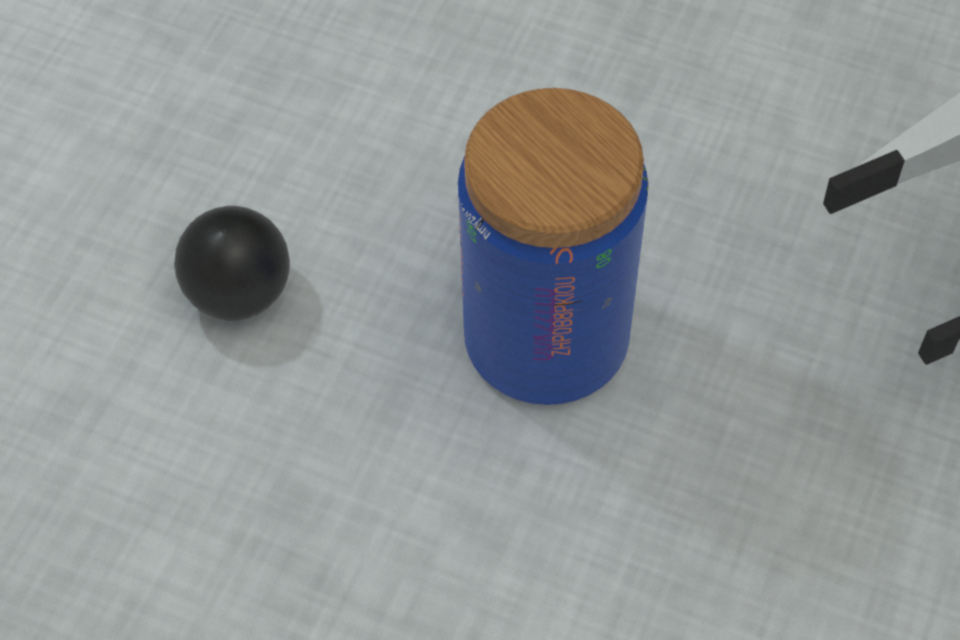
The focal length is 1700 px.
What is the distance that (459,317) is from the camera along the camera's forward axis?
854 mm

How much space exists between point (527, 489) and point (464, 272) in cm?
11.1

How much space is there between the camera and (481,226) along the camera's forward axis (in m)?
0.719

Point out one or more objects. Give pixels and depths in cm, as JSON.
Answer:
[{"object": "jar", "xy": [550, 243], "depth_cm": 70.5}]

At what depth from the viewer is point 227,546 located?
0.792 metres

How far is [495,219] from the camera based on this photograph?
2.317 feet

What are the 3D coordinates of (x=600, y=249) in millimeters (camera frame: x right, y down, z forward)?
(51, -30, 714)

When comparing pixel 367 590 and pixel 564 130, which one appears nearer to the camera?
pixel 564 130

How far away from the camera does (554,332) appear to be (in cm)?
76.2

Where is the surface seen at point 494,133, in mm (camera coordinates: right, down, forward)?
(6, -79, 722)

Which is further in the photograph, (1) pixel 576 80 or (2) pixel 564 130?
(1) pixel 576 80

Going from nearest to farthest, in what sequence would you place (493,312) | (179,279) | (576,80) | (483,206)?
1. (483,206)
2. (493,312)
3. (179,279)
4. (576,80)

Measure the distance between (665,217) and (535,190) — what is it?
19.1cm

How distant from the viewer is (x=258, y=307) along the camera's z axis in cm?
82.8

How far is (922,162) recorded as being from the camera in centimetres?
68.9

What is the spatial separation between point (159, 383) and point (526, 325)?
0.197 m

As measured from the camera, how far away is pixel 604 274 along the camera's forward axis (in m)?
0.731

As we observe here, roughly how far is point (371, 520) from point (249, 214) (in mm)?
161
